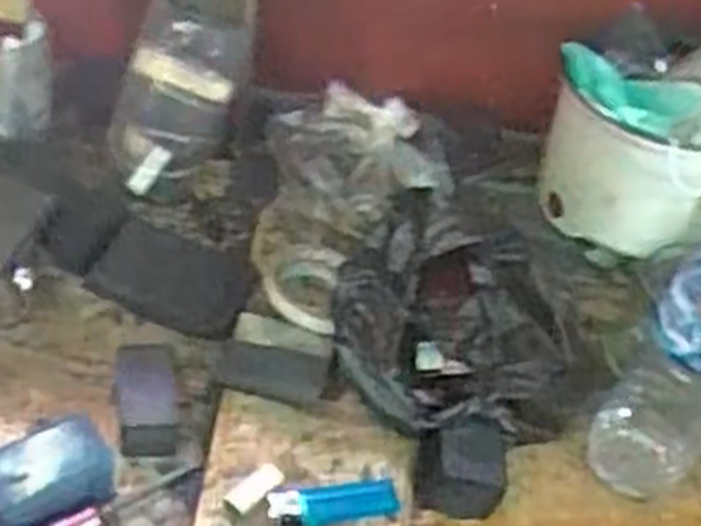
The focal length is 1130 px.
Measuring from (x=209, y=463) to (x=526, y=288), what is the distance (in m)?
0.25

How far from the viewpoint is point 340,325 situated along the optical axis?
2.519ft

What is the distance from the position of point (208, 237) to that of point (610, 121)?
0.31m

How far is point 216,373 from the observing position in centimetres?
77.0

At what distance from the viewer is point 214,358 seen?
0.78m

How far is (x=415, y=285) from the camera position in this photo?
78.1 centimetres

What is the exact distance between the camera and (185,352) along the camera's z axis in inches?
30.81

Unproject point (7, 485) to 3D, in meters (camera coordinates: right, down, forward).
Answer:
(-0.205, 0.134, 0.653)

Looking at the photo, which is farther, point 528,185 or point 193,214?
point 528,185

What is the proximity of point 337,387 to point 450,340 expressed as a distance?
8.5cm

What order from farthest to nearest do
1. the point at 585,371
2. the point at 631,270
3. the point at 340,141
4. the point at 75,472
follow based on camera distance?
the point at 631,270
the point at 340,141
the point at 585,371
the point at 75,472

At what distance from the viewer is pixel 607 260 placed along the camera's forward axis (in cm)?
93.6

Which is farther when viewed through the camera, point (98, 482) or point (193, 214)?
point (193, 214)

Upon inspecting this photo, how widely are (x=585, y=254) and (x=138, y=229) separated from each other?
35.9 centimetres

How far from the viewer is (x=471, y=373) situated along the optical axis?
760 millimetres

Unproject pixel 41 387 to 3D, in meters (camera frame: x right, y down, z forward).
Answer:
(-0.211, 0.086, 0.755)

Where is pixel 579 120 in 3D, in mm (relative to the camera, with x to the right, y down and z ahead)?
(165, -104, 865)

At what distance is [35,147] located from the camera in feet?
2.90

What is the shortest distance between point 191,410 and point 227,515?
8.6 centimetres

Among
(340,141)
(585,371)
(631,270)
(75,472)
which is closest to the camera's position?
(75,472)

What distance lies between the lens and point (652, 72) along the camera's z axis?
919mm

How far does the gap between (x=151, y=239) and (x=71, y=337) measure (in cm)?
11.1

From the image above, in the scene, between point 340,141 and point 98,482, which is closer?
point 98,482
